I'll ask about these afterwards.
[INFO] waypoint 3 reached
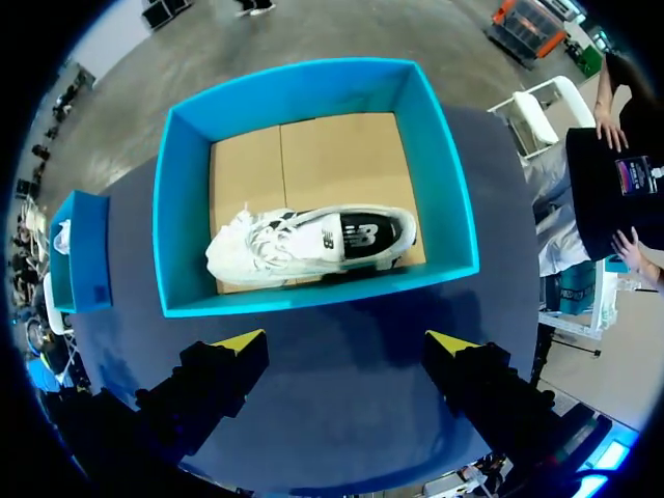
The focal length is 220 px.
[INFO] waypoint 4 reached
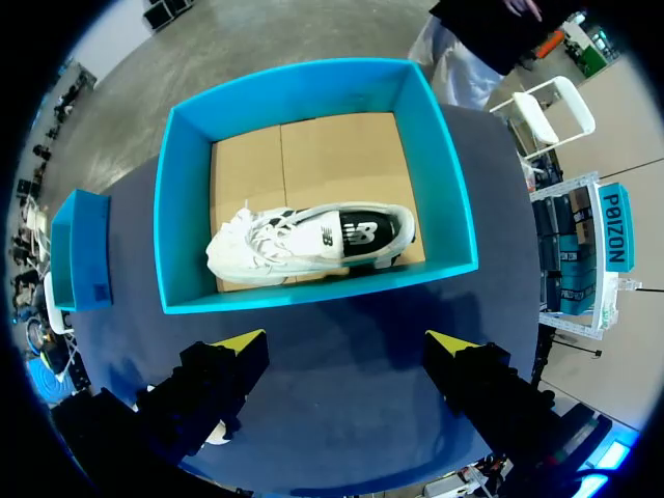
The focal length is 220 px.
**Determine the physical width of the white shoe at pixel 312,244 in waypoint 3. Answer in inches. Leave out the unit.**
2.9

